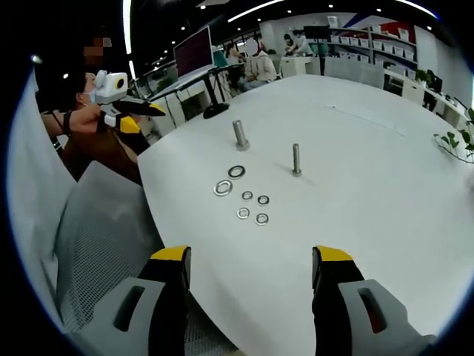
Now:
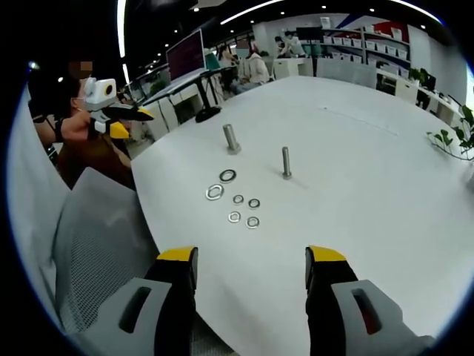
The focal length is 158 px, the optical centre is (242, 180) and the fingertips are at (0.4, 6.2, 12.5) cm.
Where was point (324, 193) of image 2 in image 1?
[332, 191]
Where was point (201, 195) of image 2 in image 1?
[209, 191]
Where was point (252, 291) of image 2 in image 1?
[258, 290]
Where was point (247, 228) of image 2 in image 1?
[255, 224]
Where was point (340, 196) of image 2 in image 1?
[348, 195]
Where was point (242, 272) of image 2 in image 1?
[249, 270]
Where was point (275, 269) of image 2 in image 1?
[282, 268]
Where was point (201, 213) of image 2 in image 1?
[208, 209]
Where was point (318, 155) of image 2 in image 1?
[326, 153]
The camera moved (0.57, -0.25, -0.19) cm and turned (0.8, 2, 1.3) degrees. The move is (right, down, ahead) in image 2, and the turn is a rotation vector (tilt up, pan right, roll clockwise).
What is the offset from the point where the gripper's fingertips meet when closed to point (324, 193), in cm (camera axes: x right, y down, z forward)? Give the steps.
Match in image 1: (332, 191)
Lens distortion: too large to triangulate
Estimated depth ≈ 22.7 cm
Right of the camera ≈ 12.9 cm
Down from the camera ≈ 2.0 cm
From the fingertips = (right, down, depth) − fingertips = (12.9, 2.0, 22.7) − (0.4, 6.2, 12.5) = (12.5, -4.2, 10.2) cm
Is that point where the fingertips would close? no
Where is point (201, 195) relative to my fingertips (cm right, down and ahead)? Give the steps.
Match in image 1: (209, 191)
Lens distortion: small
Without the rotation = (209, 191) rotated by (-0.8, -2, -1.3) degrees = (203, 194)
Shift in x = 203 − 201 = 2 px, too small to triangulate
Estimated depth ≈ 28.9 cm
Right of the camera ≈ -7.7 cm
Down from the camera ≈ 2.8 cm
From the fingertips = (right, down, depth) − fingertips = (-7.7, 2.8, 28.9) − (0.4, 6.2, 12.5) = (-8.1, -3.4, 16.4) cm
Is that point where the fingertips would close? no
